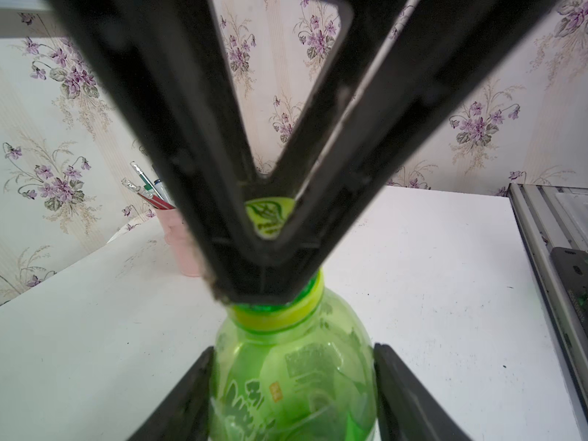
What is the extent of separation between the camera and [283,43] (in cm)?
60.3

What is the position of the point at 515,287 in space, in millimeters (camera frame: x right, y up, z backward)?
(281, -80, -307)

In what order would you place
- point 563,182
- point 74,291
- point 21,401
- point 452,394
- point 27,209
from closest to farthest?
1. point 452,394
2. point 21,401
3. point 74,291
4. point 27,209
5. point 563,182

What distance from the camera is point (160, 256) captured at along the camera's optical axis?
0.45 m

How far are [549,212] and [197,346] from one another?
1.945 ft

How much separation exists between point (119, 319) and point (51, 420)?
0.364ft

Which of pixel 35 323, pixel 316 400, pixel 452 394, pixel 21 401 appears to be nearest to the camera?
pixel 316 400

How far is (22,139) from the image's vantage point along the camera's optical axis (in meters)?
0.42

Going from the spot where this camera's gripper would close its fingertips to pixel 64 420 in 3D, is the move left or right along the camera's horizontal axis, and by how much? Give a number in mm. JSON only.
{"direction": "left", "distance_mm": 227}

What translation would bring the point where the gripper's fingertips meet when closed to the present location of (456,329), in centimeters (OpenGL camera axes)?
(18.0, -6.4, -17.7)

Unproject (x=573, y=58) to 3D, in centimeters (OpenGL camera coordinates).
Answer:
(46.5, 25.2, -39.5)

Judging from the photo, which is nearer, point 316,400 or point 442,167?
point 316,400

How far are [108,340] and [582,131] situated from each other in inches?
32.14

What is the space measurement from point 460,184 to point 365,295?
16.30 inches

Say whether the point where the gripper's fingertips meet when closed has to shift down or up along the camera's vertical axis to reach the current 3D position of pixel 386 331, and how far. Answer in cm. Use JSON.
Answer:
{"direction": "down", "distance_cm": 6.9}

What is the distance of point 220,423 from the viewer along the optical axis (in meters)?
0.08

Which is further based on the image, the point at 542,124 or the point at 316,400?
the point at 542,124

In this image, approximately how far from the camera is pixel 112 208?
1.807 ft

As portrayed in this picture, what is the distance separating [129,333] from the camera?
1.063 feet

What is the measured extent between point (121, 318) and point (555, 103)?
78.1 centimetres

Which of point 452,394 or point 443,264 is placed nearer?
point 452,394

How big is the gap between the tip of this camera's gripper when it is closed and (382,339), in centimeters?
21.5

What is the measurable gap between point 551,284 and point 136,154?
0.77 m

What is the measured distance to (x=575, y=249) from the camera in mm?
332

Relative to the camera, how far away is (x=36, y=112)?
43.2cm

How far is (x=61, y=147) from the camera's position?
1.531 feet

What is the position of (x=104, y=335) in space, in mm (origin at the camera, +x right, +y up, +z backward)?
(-245, -139, -327)
